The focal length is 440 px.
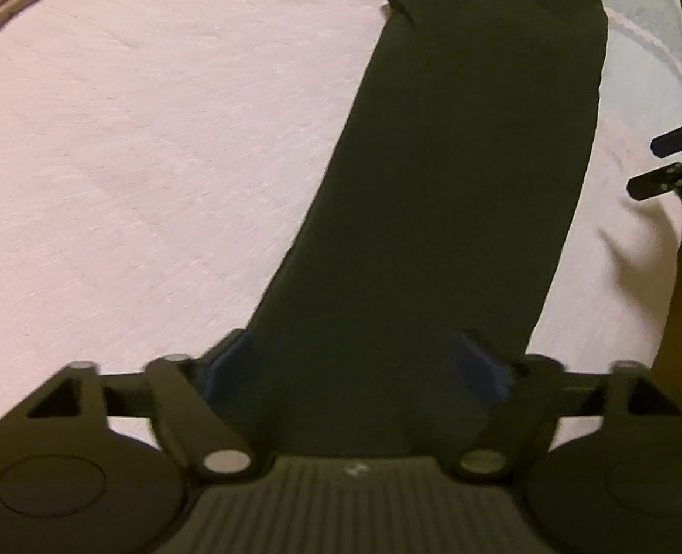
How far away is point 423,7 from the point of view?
0.39m

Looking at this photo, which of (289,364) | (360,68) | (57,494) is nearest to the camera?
(57,494)

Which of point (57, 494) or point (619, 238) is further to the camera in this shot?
point (619, 238)

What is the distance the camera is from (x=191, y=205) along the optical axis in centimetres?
33.9

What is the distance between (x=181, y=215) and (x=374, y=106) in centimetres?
18.3

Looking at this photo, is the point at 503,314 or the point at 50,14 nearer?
the point at 503,314

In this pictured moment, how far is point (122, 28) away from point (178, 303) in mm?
362

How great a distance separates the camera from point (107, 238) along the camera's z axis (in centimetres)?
32.5

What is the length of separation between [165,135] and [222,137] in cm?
5.5

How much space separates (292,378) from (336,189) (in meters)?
0.14

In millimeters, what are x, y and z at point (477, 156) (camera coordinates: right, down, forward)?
(111, -97, 342)

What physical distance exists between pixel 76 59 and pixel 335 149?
34.2cm

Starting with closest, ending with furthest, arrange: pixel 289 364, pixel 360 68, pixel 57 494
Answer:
pixel 57 494
pixel 289 364
pixel 360 68

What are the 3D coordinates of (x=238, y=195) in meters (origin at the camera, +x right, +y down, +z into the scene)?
(-0.082, -0.064, 0.344)

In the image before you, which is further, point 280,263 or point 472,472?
point 280,263

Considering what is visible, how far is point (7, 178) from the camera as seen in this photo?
0.34 meters

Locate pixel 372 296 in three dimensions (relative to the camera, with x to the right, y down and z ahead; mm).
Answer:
(21, 14, 303)

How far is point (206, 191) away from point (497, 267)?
235 mm

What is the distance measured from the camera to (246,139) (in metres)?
0.36

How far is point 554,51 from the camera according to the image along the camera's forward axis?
39.6 centimetres

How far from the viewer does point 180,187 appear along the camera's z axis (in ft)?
1.13

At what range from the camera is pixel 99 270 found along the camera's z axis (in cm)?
31.5

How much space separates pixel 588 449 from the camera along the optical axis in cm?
6.2
